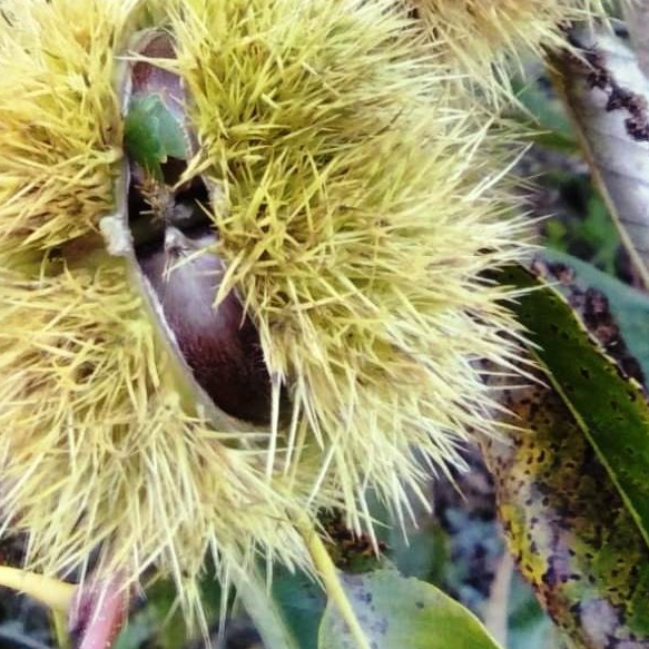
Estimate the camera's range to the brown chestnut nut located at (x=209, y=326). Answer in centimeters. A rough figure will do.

about 20cm

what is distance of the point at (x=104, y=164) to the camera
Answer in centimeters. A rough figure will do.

about 20cm

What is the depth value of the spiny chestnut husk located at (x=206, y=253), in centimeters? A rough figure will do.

about 20cm

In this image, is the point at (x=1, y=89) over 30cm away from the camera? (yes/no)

no

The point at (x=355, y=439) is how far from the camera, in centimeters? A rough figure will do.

about 20cm

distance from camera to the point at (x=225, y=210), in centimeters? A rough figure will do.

about 20cm

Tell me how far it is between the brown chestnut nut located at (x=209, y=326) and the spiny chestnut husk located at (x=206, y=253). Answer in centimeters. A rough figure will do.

about 1cm

